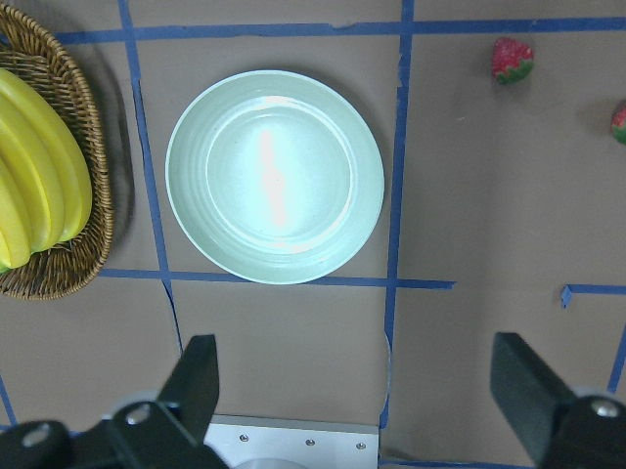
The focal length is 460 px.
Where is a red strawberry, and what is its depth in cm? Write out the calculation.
Pixel: (512, 61)
Opposite edges: (513, 39), (513, 82)
Apparent span = 82 - 39 = 43 px
Physical span ≈ 3.3 cm
Depth = focal length × physical span / apparent span = 460 × 3.3 / 43 = 35.3 cm
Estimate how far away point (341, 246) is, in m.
0.431
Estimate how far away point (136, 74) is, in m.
0.407
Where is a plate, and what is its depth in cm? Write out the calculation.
Pixel: (275, 181)
Opposite edges: (166, 177), (382, 177)
Apparent span = 382 - 166 = 216 px
Physical span ≈ 19.5 cm
Depth = focal length × physical span / apparent span = 460 × 19.5 / 216 = 41.5 cm
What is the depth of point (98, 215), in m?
0.438
